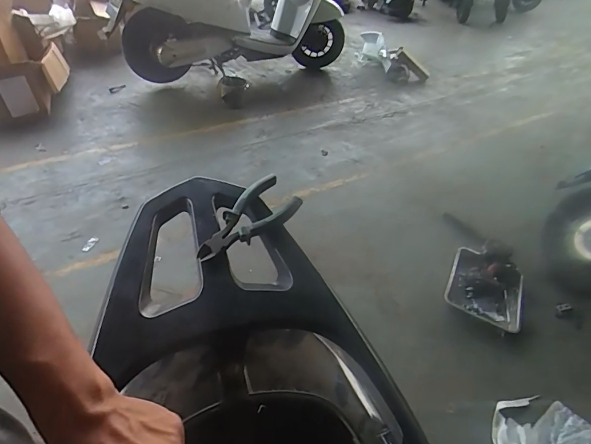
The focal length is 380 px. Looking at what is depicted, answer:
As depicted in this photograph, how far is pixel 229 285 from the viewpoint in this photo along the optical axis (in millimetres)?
448

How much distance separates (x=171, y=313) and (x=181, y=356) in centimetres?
6.1

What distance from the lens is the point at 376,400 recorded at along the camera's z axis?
1.620 ft

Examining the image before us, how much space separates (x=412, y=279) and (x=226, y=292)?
1286 mm

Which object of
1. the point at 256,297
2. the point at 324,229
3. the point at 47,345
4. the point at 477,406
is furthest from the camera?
the point at 324,229

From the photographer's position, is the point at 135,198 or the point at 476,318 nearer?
the point at 476,318

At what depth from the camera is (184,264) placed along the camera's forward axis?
1.564m

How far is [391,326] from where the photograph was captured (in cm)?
144.9

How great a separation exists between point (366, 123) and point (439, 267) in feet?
4.467

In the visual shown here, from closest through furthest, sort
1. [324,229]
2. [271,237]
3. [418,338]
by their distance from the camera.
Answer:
[271,237] < [418,338] < [324,229]

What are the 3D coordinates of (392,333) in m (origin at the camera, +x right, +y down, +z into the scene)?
(0.361, 0.414, 1.428)

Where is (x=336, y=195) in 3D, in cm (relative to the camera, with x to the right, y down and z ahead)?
(22.1, -13.8, 203.9)

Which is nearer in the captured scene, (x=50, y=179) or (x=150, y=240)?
(x=150, y=240)

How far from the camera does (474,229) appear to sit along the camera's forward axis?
5.951 feet

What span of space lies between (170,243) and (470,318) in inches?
48.10

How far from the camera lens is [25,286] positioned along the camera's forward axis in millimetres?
305

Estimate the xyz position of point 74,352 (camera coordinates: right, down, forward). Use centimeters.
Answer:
(-17.9, 10.5, 31.0)

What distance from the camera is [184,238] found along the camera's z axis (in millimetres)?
1547

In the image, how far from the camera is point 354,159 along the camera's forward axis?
232.1 cm

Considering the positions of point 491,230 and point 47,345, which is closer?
point 47,345

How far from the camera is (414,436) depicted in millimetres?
428

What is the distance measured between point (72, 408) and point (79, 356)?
0.039m

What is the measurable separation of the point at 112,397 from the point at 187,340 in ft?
0.335
